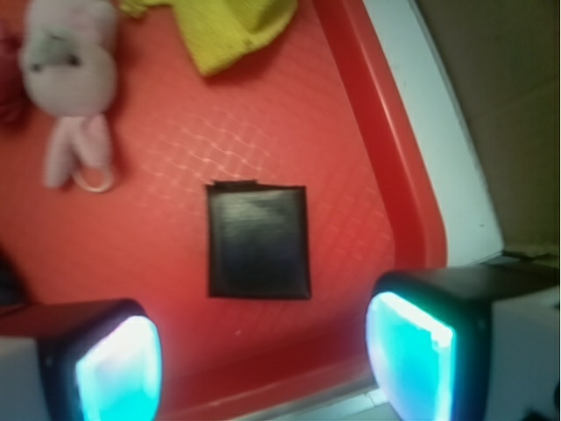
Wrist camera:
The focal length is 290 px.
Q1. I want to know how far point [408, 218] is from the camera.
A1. 13.6 cm.

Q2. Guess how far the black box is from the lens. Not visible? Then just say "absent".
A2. 11.5 cm.

